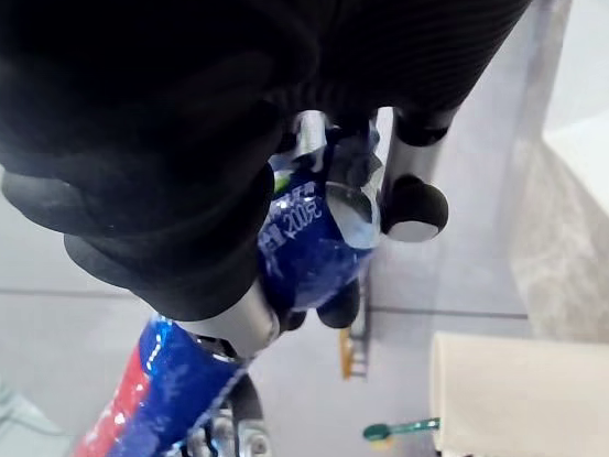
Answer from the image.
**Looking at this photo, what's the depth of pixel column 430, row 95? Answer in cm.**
About 8.6 cm.

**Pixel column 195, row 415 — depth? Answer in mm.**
136 mm from the camera.

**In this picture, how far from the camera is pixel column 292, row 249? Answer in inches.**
Approximately 4.2 in.

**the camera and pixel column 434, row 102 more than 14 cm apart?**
No.

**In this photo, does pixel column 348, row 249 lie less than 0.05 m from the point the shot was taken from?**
No.

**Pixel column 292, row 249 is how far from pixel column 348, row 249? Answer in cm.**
About 1.8 cm apart.

